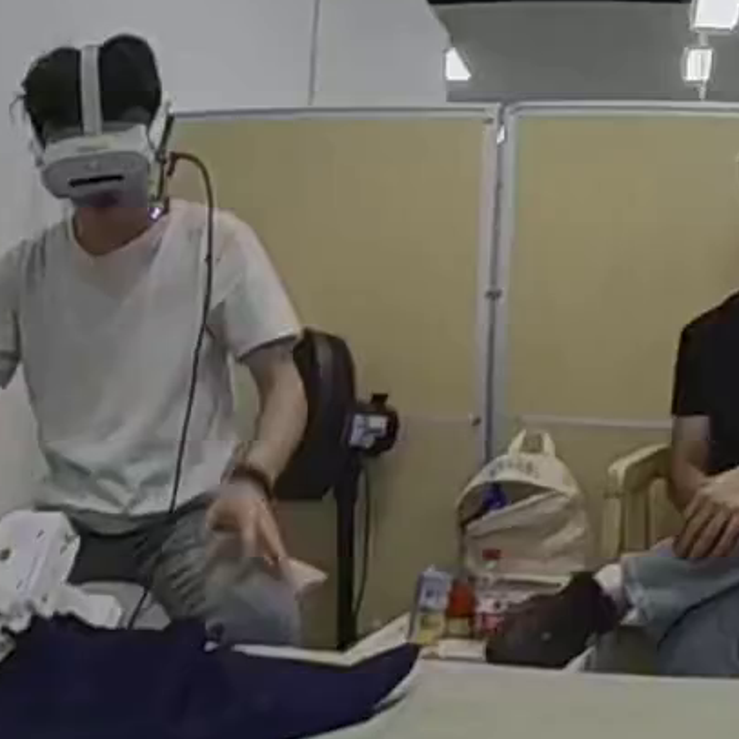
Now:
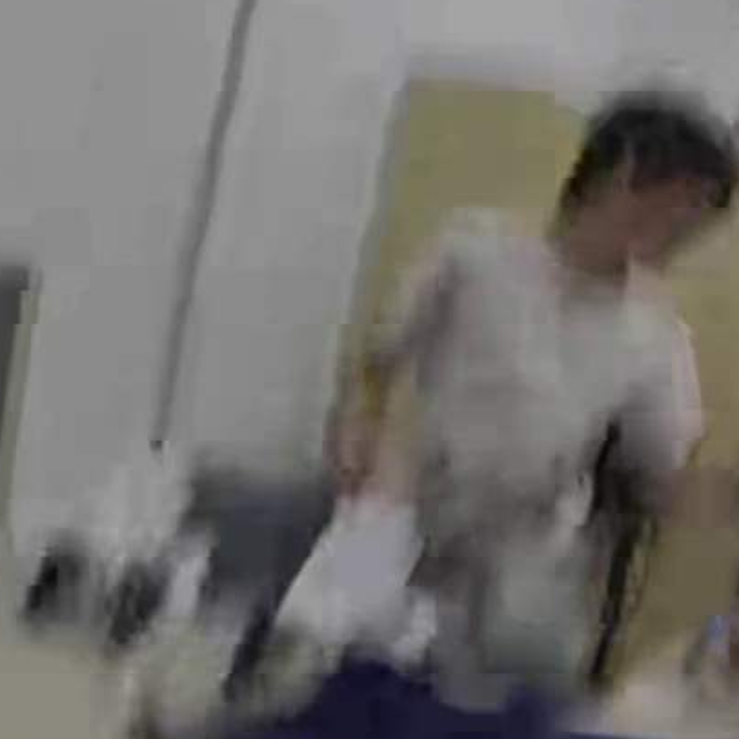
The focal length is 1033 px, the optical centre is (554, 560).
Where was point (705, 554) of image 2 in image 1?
[426, 516]
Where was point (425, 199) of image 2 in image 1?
hidden
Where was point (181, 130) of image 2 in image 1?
out of view
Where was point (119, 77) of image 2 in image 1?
out of view
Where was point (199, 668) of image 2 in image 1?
out of view
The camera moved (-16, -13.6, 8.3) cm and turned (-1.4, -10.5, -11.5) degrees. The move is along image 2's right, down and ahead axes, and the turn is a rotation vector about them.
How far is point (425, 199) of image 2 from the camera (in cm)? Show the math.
Same point in image 1: hidden, so can't triangulate
Depth ≈ 213.2 cm
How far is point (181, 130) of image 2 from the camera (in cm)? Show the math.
Same point in image 1: out of view, so can't triangulate
Depth ≈ 158.5 cm
